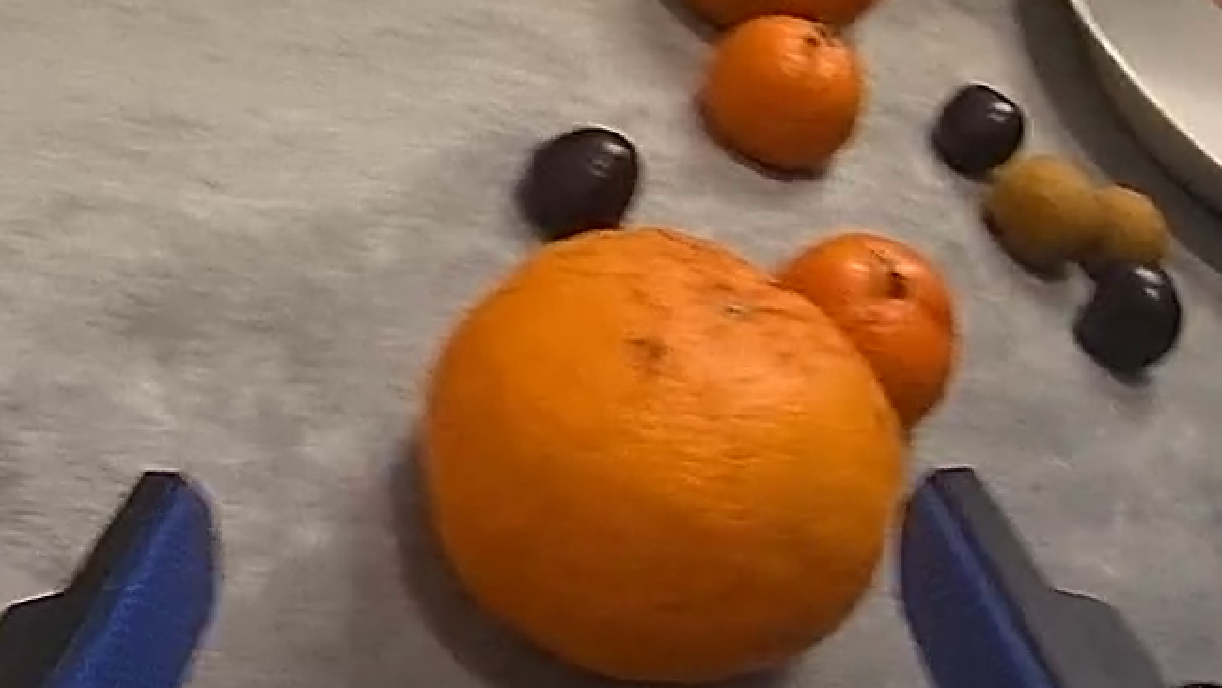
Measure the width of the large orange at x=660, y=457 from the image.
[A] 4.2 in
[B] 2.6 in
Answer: [B] 2.6 in
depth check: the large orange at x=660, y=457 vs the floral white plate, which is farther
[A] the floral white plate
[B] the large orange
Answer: [A] the floral white plate
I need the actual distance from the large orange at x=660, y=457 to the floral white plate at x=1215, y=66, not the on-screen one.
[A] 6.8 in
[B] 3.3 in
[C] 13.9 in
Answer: [C] 13.9 in
